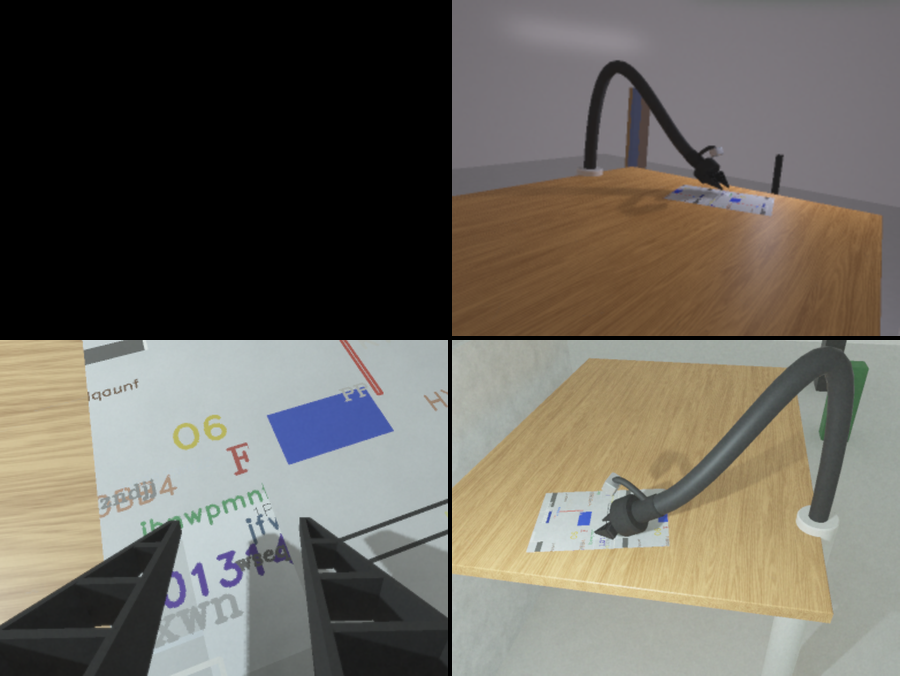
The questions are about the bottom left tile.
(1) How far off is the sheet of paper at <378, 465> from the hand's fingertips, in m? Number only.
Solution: 0.066
